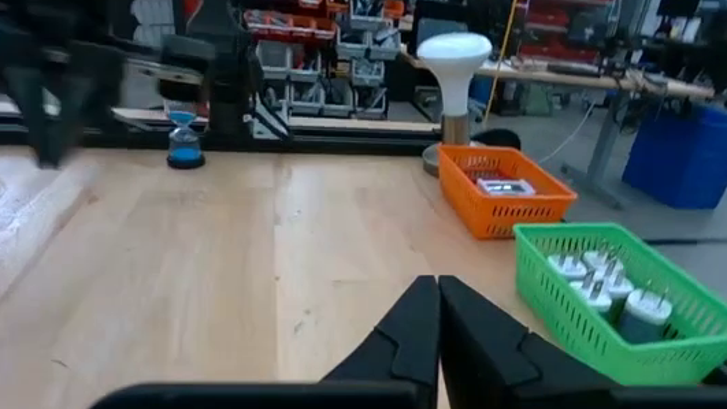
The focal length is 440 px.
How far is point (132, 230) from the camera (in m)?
0.42
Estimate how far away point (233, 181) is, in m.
0.54
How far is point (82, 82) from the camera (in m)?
0.27
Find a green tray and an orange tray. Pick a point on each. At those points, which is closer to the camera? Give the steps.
Green tray: at (713, 318), depth ≈ 31.7 cm
Orange tray: at (492, 214), depth ≈ 45.8 cm
Compare the depths: 31.7 < 45.8
Answer: green tray
